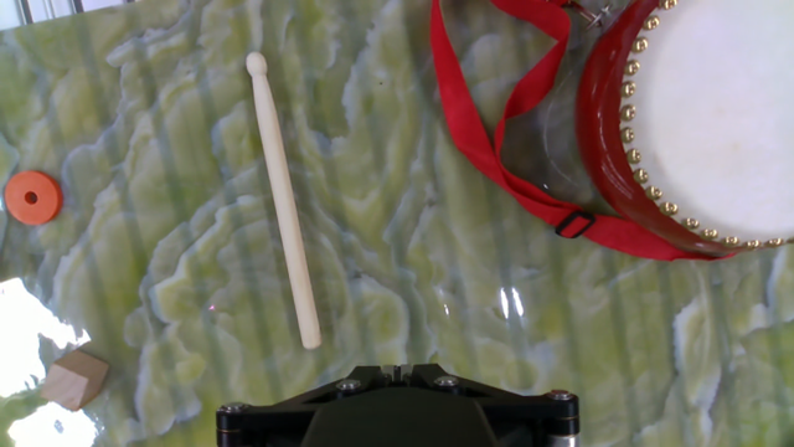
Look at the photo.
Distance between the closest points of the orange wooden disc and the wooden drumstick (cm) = 16.1 cm
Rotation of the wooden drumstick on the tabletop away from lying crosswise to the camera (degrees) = 80 deg
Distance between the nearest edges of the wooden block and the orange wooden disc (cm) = 10.2 cm
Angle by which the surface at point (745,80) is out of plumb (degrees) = 88 deg
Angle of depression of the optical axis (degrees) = 83 deg
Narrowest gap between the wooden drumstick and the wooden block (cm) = 15.5 cm
